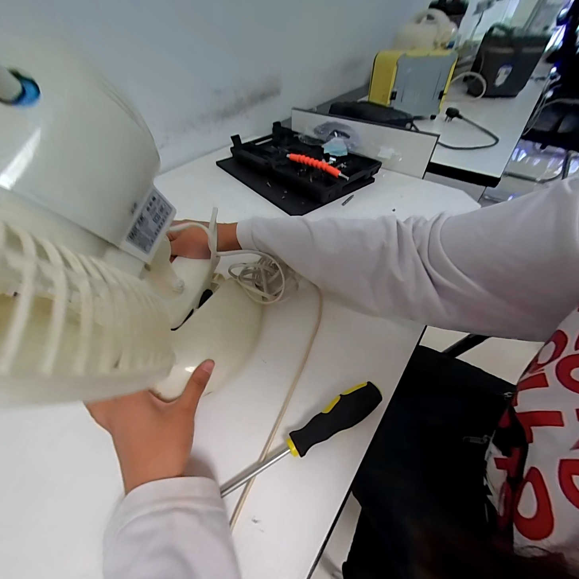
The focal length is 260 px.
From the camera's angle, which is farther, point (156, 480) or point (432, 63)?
point (432, 63)

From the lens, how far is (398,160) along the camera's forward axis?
0.607 metres

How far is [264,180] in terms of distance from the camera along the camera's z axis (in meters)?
0.600

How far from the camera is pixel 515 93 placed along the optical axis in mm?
1020

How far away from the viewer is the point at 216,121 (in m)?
0.730

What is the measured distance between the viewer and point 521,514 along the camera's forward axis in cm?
16.9

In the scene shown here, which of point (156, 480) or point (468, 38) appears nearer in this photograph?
point (156, 480)

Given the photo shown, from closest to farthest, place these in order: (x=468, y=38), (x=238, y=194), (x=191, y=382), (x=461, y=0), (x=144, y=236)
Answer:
1. (x=144, y=236)
2. (x=191, y=382)
3. (x=238, y=194)
4. (x=461, y=0)
5. (x=468, y=38)

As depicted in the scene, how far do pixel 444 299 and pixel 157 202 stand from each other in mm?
281

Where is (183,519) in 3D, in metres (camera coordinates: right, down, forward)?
(-0.073, 0.158, 0.176)

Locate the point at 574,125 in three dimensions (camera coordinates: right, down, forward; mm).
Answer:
(1678, -970, 1508)

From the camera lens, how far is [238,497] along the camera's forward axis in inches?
8.92

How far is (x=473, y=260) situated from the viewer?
23.2 centimetres

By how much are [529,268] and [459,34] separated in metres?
1.525

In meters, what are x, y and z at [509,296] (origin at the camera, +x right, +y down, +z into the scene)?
(0.206, 0.007, 0.240)

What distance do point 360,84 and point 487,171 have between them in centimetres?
78.6

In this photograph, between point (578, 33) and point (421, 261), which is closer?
point (421, 261)

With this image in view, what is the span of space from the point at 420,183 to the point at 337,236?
46.6cm

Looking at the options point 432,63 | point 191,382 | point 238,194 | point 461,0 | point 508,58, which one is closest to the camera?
point 191,382

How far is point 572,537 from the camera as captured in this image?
14.1cm

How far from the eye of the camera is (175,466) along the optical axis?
0.196 m

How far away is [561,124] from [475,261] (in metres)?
2.144
